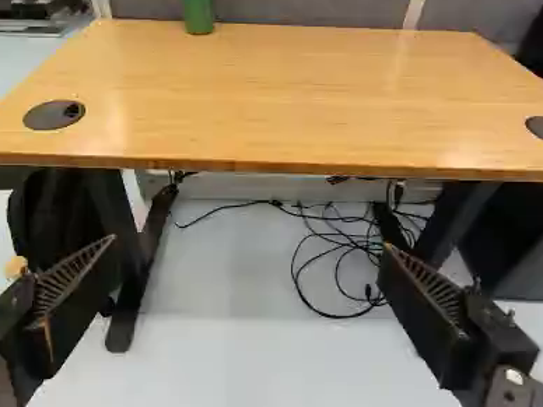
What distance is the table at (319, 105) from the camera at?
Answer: Roughly 58.8 cm
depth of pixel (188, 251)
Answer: Roughly 117.4 cm
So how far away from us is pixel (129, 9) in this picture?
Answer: Roughly 84.9 cm
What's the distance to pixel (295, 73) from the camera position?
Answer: Roughly 67.3 cm
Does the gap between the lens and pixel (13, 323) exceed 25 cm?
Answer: Nope
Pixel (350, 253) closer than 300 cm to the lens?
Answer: Yep
